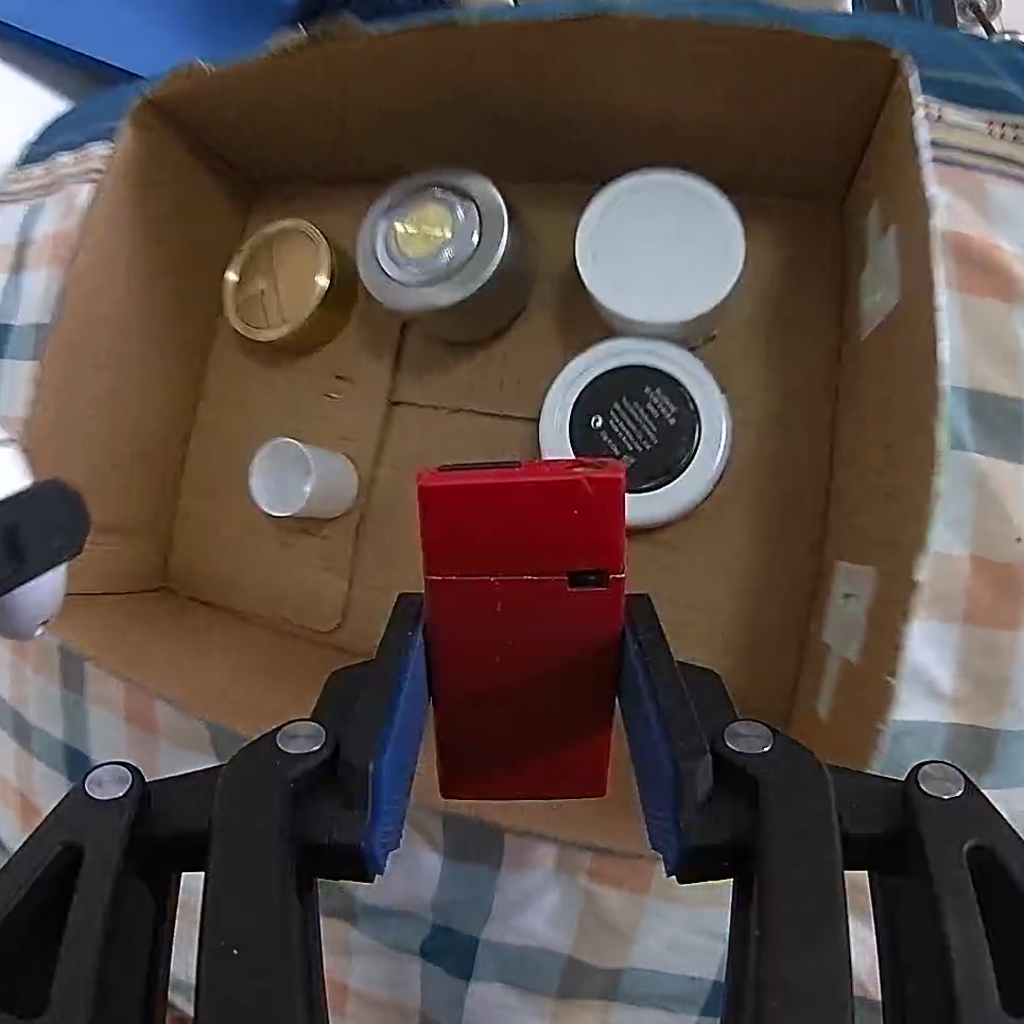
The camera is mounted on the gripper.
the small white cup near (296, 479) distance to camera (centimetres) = 25.8
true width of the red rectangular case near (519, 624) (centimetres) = 3.5
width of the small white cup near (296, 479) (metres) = 0.031
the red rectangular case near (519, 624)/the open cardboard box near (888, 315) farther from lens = open cardboard box
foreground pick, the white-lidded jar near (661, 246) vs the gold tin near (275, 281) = white-lidded jar
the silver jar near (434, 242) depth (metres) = 0.247
